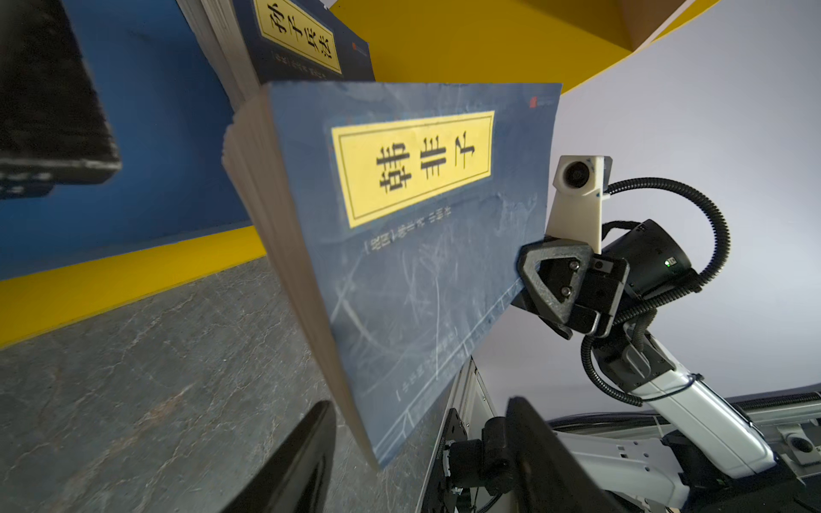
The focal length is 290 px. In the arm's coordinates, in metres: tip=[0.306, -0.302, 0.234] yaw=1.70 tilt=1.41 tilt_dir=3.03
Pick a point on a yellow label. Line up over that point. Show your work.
Yellow label: at (400, 161)
Where the gripper would land: (110, 500)
Offset right in the image: about -0.049 m (measured parallel to the ground, though from here the point appears right of the landing spot)
Offset up in the image: about 0.054 m
Image right, in the arm's axes = (cos(yaw), sin(yaw)) = (cos(1.70), sin(1.70)) = (-0.129, 0.992)
Image up, in the arm's axes = (-sin(yaw), cos(yaw)) = (-0.992, -0.129)
Move = offset right * image right + offset up * image up = -0.049 * (-0.129, 0.992) + 0.054 * (-0.992, -0.129) = (-0.047, -0.056) m
New position = tip + move = (0.306, -0.302) + (-0.047, -0.056) = (0.259, -0.358) m
Distance to move = sqrt((-0.047)^2 + (-0.056)^2) = 0.073 m
Lined up before moving (within 0.02 m)? 0.073 >= 0.02, so no
